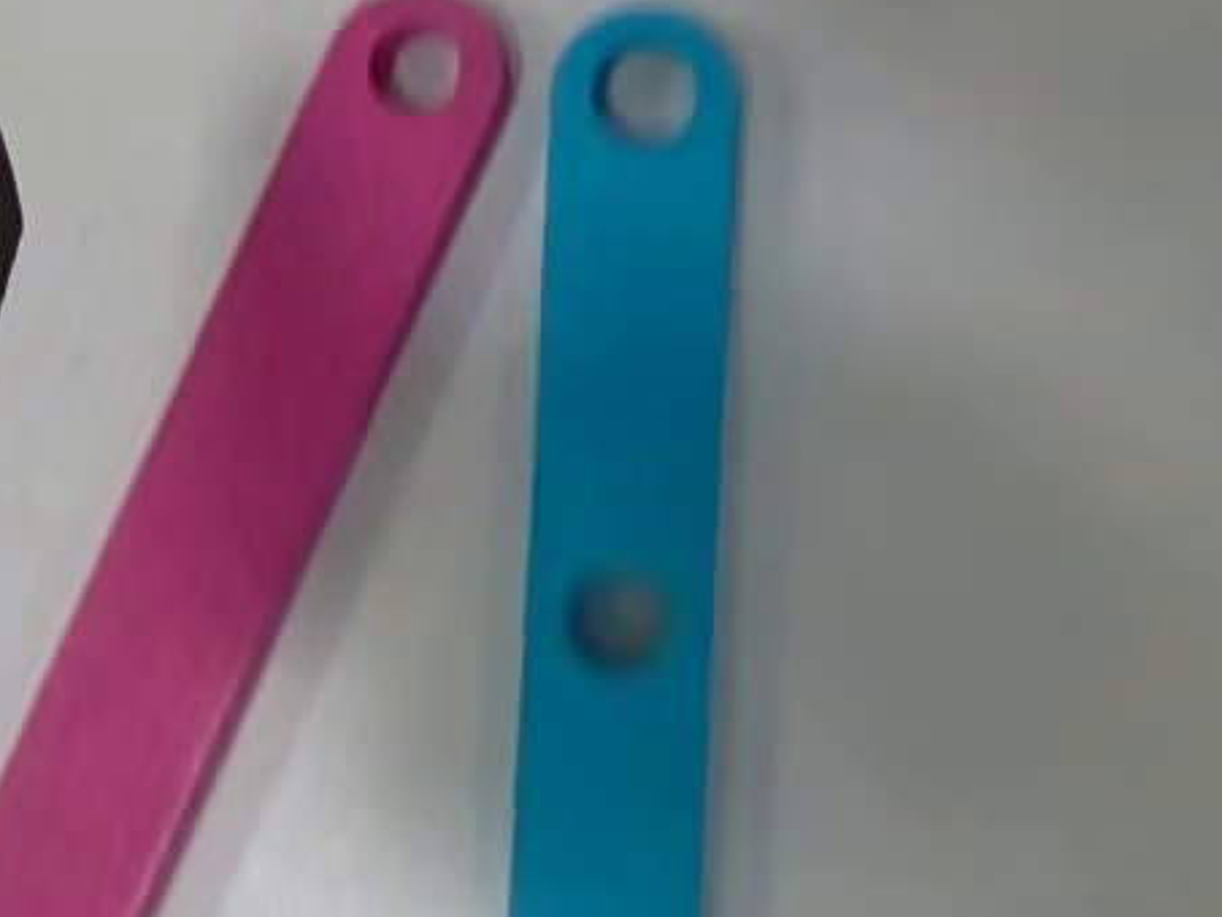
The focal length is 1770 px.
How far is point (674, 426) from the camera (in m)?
0.168
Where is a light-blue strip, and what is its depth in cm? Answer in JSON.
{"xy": [625, 547], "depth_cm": 16.6}
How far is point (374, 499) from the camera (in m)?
0.174
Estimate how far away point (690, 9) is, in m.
0.178
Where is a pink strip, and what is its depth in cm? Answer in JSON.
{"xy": [220, 547], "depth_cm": 16.9}
